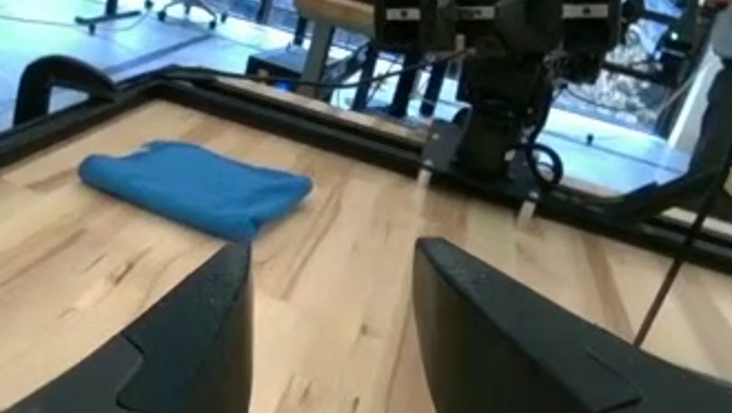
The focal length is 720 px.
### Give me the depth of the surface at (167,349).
Looks like 7.0 centimetres.

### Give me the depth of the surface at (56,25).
Looks like 399.2 centimetres.

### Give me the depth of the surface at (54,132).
Looks like 58.8 centimetres.

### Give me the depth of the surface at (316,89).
Looks like 223.5 centimetres.

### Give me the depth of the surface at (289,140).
Looks like 77.1 centimetres.

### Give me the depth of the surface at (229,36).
Looks like 446.7 centimetres.

